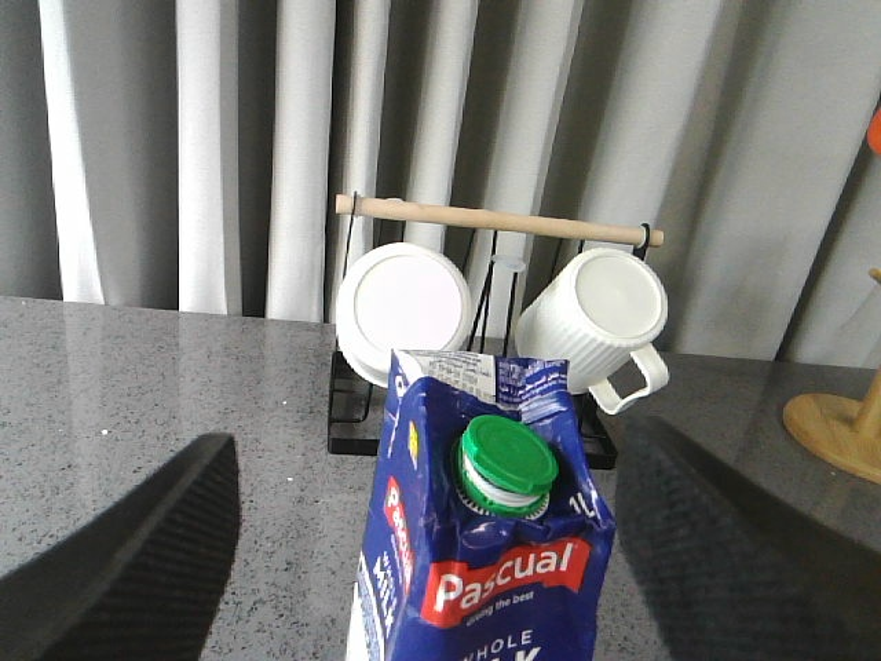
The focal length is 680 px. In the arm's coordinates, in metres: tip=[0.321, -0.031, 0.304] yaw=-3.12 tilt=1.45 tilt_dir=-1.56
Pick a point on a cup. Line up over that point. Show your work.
Cup: at (598, 317)
Where the gripper would land: below the image
Gap right in the image ≈ 0.128 m
Gap up in the image ≈ 0.306 m
Image right, in the arm's axes = (cos(yaw), sin(yaw)) = (cos(-3.12), sin(-3.12)) = (-1.000, -0.022)
Image up, in the arm's axes = (-sin(yaw), cos(yaw)) = (0.022, -1.000)
Move = gap right × image right + gap up × image up = 0.128 × (-1.000, -0.022) + 0.306 × (0.022, -1.000) = (-0.121, -0.309) m
New position = tip + move = (0.321, -0.031) + (-0.121, -0.309) = (0.200, -0.340) m
Length of the move = √((-0.121)² + (-0.309)²) = 0.332 m
Lined up already (within 0.02 m)? 0.332 ≥ 0.02, so no
